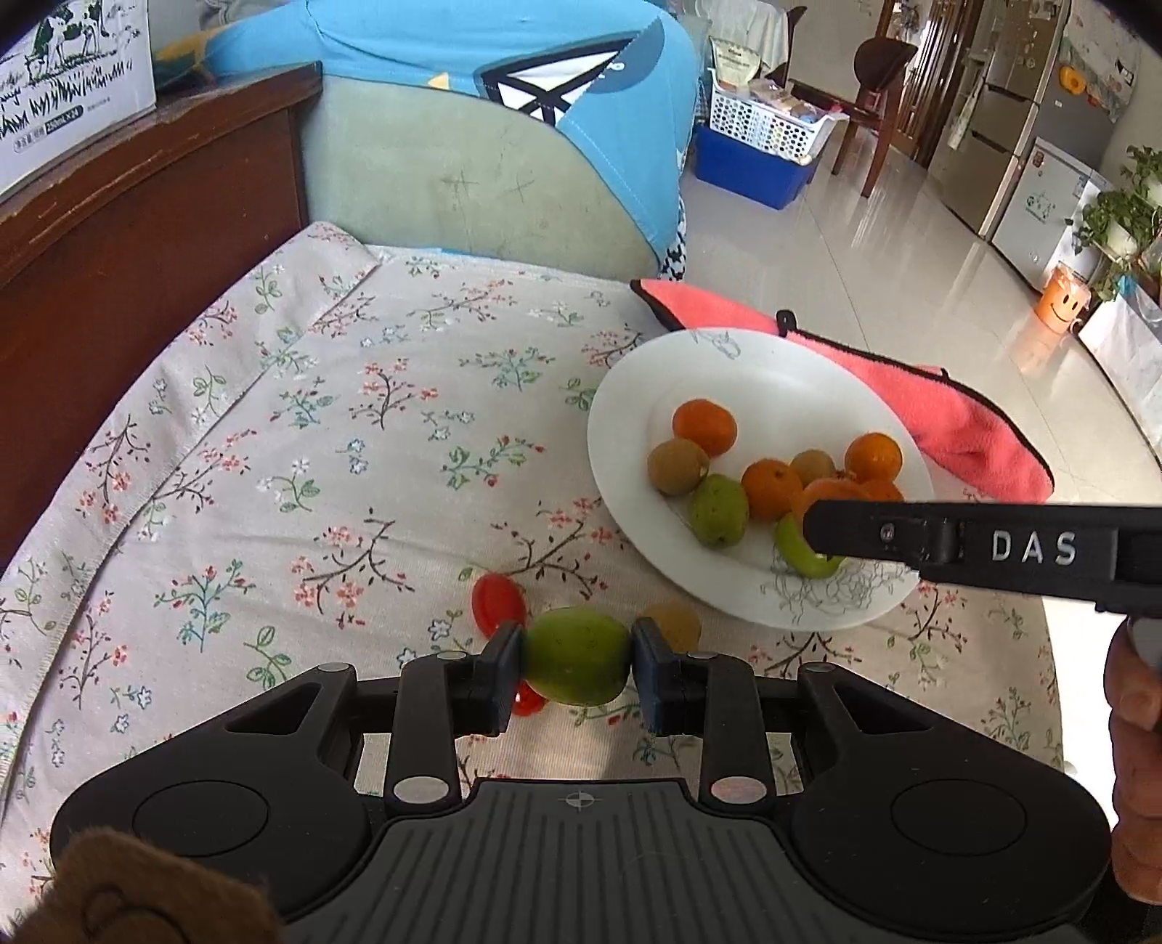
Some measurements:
The scene depth at the smooth green oval fruit at pixel 792,555 is twenty-three centimetres.
Looking through the camera, the round white ceramic plate is about thirty-one centimetres away.
